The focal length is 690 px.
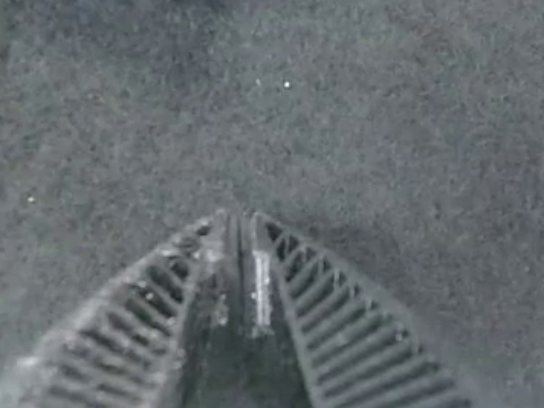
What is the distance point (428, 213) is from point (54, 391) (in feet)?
0.294

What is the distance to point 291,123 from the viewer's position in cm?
14.5

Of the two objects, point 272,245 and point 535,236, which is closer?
point 272,245

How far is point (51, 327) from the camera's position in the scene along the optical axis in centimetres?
13.5

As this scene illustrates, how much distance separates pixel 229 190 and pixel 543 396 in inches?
3.36

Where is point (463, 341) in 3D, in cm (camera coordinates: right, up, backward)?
(4.2, -3.0, -15.5)

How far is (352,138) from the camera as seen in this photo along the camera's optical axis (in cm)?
14.8

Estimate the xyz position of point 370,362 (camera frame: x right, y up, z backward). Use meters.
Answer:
(0.013, -0.021, -0.096)

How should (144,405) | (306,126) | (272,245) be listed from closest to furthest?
(144,405) → (272,245) → (306,126)

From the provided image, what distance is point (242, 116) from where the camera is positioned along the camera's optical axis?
0.466 feet

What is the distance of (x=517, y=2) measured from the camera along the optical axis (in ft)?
0.513

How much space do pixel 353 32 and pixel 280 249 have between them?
0.053 meters

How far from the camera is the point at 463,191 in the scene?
0.505 feet

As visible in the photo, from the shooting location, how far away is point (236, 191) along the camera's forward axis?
0.467 ft

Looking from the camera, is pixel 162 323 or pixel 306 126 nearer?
pixel 162 323

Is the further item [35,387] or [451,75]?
[451,75]

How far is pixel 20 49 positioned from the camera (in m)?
0.133

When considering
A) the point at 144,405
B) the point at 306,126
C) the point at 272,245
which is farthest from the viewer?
the point at 306,126

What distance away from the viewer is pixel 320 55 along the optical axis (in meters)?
0.146

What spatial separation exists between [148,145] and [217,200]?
0.69 inches

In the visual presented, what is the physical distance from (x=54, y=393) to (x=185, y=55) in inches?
2.89

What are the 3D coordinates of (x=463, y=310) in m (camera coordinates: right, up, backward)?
(0.042, -0.023, -0.154)
